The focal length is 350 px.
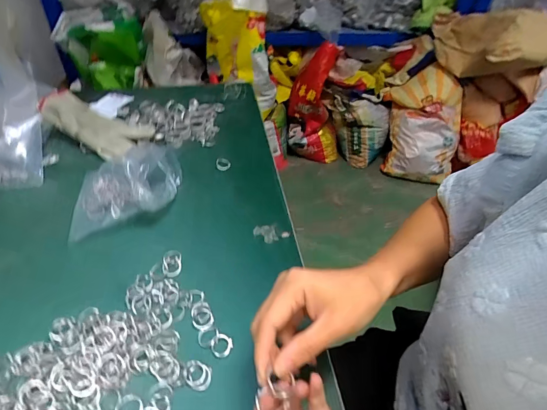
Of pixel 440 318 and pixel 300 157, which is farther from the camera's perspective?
pixel 300 157

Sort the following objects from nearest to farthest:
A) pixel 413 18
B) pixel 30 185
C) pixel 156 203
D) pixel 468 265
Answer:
pixel 468 265 < pixel 156 203 < pixel 30 185 < pixel 413 18

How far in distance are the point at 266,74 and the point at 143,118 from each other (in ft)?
3.405

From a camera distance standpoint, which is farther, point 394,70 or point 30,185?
point 394,70

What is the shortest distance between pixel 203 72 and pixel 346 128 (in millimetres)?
787

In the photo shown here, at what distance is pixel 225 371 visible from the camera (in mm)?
331

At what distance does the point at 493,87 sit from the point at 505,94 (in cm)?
7.6

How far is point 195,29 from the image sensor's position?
5.165 ft

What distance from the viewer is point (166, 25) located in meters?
1.582

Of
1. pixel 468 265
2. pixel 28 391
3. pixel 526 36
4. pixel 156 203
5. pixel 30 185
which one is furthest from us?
pixel 526 36

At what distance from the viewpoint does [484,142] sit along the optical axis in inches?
65.67

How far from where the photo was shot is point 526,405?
202 millimetres

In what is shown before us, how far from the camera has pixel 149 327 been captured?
0.355 metres

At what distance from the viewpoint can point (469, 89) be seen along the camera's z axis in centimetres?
159.7

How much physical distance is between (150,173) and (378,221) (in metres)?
1.286

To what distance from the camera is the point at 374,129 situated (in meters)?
1.826

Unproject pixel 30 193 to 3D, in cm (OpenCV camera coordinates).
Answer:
(-35.3, -1.6, 51.2)

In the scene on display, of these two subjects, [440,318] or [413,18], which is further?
[413,18]

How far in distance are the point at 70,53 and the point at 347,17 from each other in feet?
4.212

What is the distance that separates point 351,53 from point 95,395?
180.0cm

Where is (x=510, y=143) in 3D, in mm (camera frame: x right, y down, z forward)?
(171, -44, 254)

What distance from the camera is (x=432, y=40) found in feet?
5.388

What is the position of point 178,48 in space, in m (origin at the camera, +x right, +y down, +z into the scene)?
(-0.382, -0.629, 1.414)
